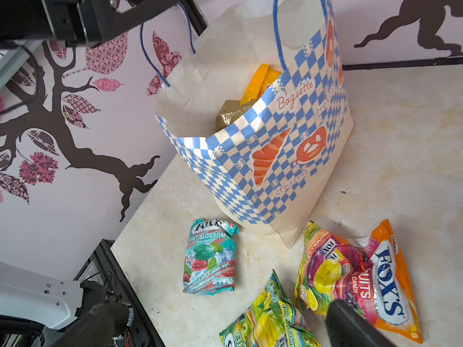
In the camera image, which way does the gripper travel when it goes straight from the yellow-orange packet seen at [357, 271] over to the green packet seen at [271, 344]: right or left? Format: JSON
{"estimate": "left"}

Would nudging the camera leftward bring the yellow-orange packet seen at [357, 271] closer to the middle of the view? Format: JSON
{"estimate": "no"}

Trimming the image from the bottom edge upward, which of the green packet seen at [271, 344] or the yellow-orange packet seen at [357, 271] stays visible longer? Format: JSON
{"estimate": "the yellow-orange packet"}

Suppose the image is rotated 180 degrees. Which of the green packet seen at [271, 344] or the yellow-orange packet seen at [357, 271] would end up nearer the top edge? Format: JSON
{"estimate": "the green packet"}

